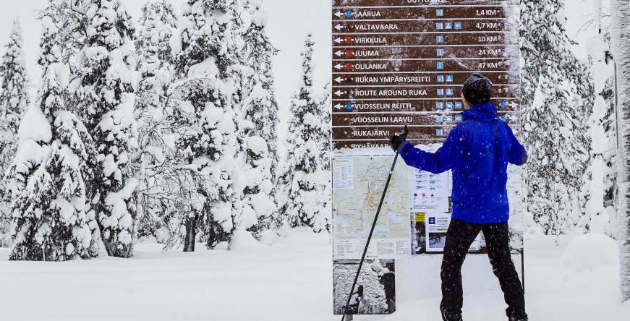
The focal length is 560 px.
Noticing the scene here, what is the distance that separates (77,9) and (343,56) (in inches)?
549

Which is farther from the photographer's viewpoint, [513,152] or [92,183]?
[92,183]

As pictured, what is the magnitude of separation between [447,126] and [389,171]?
2.53ft

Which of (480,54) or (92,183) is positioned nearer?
(480,54)

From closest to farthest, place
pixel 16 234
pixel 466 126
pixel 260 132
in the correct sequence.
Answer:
pixel 466 126 < pixel 16 234 < pixel 260 132

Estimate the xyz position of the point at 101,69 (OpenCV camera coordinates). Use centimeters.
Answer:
(-654, -278, 1681)

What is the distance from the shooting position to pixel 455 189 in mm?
4722

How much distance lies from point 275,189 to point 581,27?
1308 inches

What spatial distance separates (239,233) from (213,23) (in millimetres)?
7847

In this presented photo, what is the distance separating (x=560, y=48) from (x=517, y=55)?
13377 millimetres

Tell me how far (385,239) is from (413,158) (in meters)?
1.43

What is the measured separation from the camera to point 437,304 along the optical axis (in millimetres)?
5646

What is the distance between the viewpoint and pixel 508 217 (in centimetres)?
466

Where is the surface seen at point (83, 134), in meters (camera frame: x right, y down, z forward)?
(-6.77, -0.75, 16.01)

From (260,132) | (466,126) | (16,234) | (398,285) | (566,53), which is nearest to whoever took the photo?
(466,126)

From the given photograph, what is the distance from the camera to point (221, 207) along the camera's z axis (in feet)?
66.7

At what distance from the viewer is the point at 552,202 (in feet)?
81.8

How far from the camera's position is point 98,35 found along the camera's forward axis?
16810 millimetres

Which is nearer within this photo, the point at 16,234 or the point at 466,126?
the point at 466,126

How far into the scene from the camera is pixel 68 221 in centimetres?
1530

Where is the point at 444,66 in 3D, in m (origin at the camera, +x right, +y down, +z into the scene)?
(1.37, -1.00, 5.96)

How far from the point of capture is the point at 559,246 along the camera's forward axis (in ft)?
54.0

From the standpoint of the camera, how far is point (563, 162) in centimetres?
2269
